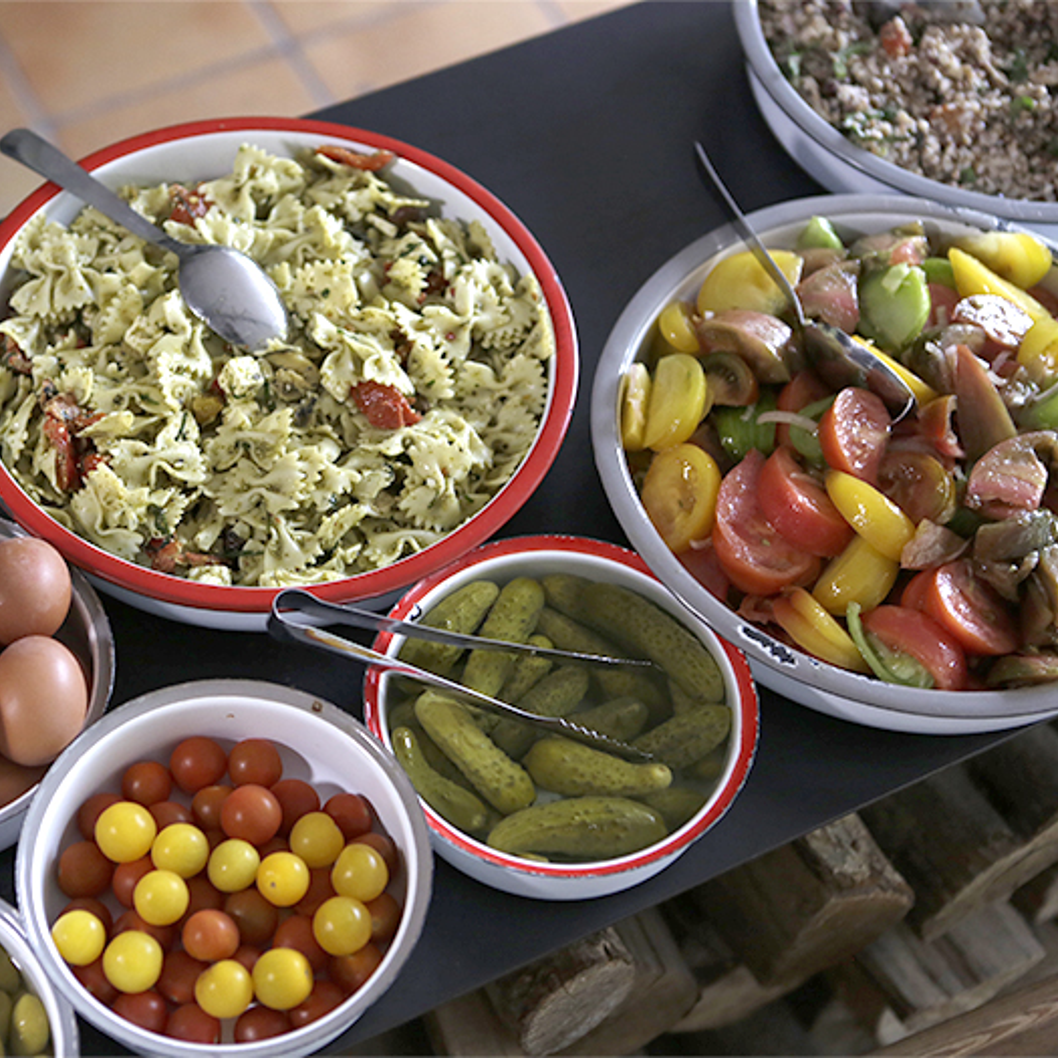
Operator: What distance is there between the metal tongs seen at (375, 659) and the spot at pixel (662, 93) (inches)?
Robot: ~20.4 in
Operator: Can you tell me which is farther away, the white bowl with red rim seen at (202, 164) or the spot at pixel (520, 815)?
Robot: The white bowl with red rim seen at (202, 164) is further away.
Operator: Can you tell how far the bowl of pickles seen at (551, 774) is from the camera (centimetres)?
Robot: 85.8 cm or so.
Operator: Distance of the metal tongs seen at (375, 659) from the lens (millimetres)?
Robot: 853 mm.
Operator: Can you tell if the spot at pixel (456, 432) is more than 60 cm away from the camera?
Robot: Yes
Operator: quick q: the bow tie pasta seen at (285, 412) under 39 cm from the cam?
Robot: No
